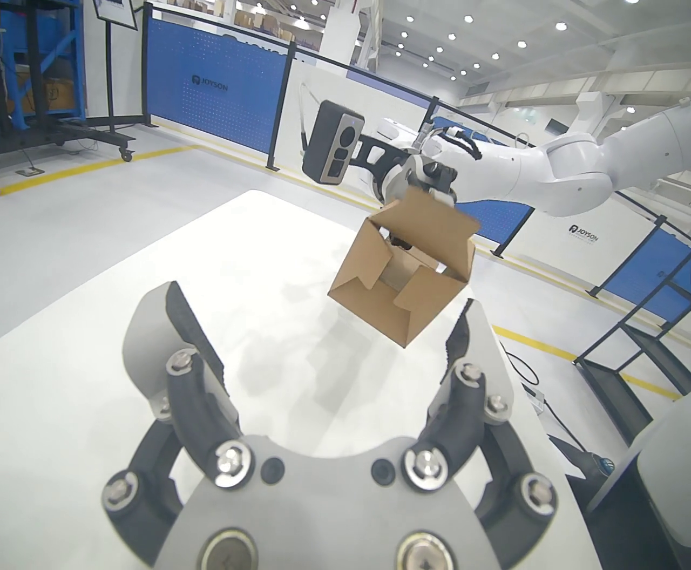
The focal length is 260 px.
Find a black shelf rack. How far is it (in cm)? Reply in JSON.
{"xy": [601, 382], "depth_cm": 152.9}
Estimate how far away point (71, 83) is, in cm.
187.8
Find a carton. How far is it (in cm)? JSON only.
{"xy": [394, 307], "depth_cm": 21.1}
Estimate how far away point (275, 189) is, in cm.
247.2
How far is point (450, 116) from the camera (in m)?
2.633
